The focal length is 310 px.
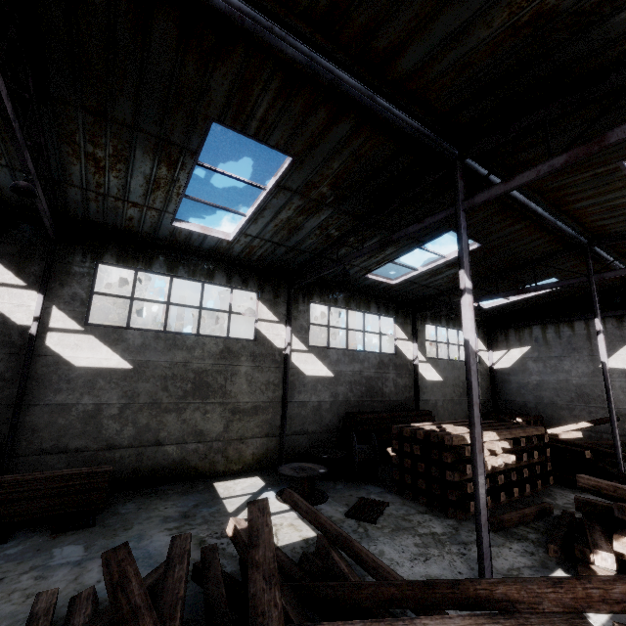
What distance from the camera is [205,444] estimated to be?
35.5 feet

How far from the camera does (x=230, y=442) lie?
11.3 m

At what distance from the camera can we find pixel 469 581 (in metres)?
3.09

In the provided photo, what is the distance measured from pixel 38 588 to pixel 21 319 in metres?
6.73

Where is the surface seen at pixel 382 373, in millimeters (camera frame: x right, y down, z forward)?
(3552, 3055, 15898)

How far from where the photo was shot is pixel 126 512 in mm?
7922

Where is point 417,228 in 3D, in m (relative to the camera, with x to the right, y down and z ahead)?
(2.66, -2.16, 7.98)

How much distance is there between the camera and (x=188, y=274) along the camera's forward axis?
11383 mm

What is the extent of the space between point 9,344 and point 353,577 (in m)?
10.1

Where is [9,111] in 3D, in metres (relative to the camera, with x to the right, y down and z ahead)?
(-4.66, -3.08, 4.80)

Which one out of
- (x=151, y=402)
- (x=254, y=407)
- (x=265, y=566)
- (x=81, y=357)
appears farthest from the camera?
(x=254, y=407)

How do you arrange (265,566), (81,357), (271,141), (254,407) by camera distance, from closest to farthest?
(265,566)
(271,141)
(81,357)
(254,407)

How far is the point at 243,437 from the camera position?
1155 cm

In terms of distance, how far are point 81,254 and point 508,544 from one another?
541 inches

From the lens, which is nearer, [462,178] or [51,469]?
[462,178]

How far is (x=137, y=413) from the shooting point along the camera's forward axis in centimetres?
987

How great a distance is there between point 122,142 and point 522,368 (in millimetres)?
22886

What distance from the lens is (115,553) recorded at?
2.96 metres

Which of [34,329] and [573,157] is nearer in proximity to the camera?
[573,157]

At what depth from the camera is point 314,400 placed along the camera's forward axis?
13461 mm

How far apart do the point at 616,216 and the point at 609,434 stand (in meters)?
12.7

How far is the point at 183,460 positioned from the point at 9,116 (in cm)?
967

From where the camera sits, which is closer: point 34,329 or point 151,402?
point 34,329
